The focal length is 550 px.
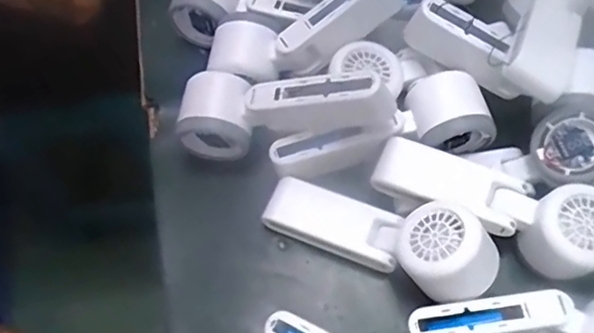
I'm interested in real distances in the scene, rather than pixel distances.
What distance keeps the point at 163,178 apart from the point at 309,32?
0.507ft

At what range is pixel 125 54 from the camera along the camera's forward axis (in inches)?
26.14

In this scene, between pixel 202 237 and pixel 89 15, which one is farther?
pixel 89 15

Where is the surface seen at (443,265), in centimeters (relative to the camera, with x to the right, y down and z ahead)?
(9.1, 6.2, 34.0)

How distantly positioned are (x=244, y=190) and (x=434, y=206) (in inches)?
5.72

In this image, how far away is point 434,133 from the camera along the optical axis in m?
0.397

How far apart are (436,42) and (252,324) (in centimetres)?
24.9

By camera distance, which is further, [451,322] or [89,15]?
[89,15]

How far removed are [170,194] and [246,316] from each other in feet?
0.352

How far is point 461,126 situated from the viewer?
39.1 centimetres

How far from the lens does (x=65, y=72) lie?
0.658 m

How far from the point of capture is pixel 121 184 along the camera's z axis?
0.975 metres

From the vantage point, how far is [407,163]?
0.390 metres

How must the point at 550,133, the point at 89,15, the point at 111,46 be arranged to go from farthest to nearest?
the point at 111,46
the point at 89,15
the point at 550,133

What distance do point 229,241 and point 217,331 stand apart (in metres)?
0.065

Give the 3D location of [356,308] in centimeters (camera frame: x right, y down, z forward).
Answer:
(4.3, 10.2, 39.2)

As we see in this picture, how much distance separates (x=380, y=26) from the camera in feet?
1.420

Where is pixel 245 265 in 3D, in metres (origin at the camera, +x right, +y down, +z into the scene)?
(-0.038, 0.074, 0.409)

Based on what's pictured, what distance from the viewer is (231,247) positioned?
0.413 meters

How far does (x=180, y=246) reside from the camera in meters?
0.413

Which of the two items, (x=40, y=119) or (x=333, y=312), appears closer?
(x=333, y=312)

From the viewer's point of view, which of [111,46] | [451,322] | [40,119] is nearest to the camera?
[451,322]

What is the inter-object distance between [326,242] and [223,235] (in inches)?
3.12
